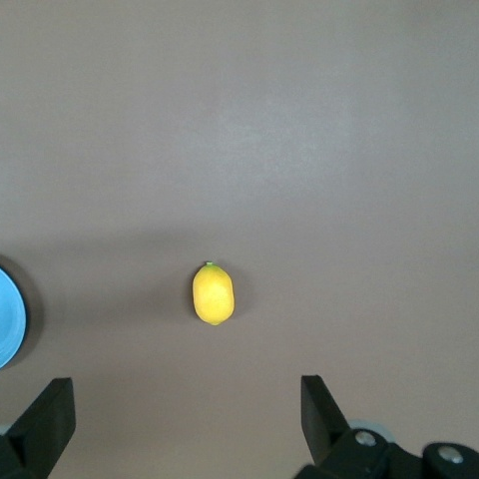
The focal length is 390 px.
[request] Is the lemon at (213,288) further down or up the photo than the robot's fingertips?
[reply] Up
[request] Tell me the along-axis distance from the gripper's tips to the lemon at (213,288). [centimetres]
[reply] Around 37.7 centimetres
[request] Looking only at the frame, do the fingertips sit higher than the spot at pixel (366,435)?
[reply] Yes
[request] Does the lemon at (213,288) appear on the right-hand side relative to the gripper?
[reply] Yes
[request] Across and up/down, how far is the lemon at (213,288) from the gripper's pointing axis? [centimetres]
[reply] Right: 1.3 centimetres, down: 5.1 centimetres
